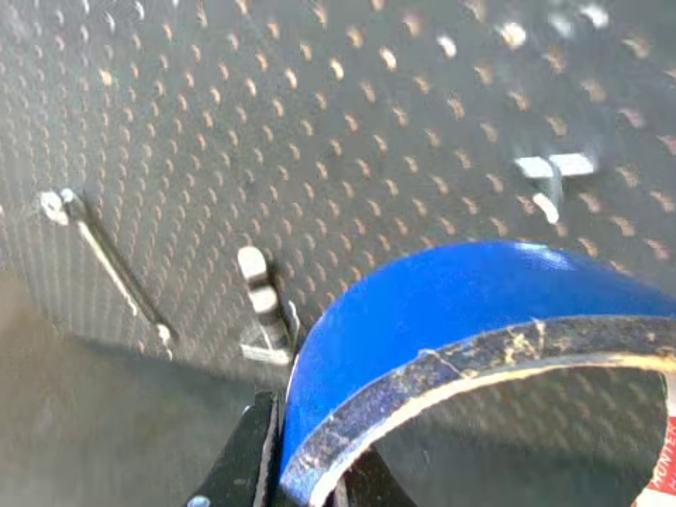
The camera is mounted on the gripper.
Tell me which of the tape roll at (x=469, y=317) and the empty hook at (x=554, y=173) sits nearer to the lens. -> the tape roll
